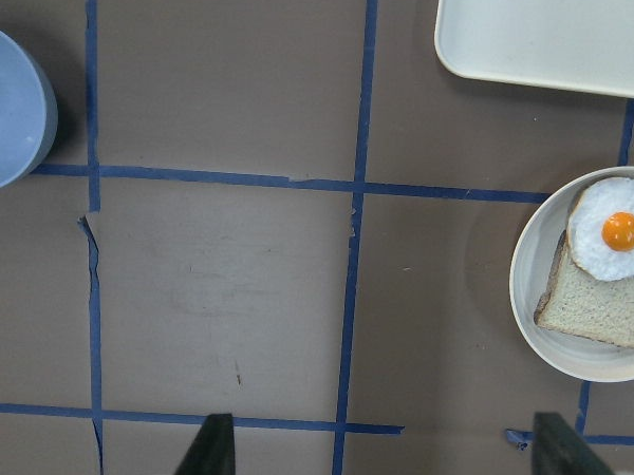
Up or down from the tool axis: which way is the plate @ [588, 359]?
Down
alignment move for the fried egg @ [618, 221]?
226 mm to the right, 52 mm up
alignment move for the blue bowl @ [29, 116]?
285 mm to the left, 143 mm up
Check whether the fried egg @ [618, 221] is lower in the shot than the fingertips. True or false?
False
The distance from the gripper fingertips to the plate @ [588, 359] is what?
Approximately 378 mm
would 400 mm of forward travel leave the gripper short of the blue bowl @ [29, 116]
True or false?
False
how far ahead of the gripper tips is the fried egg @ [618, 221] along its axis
Approximately 273 mm
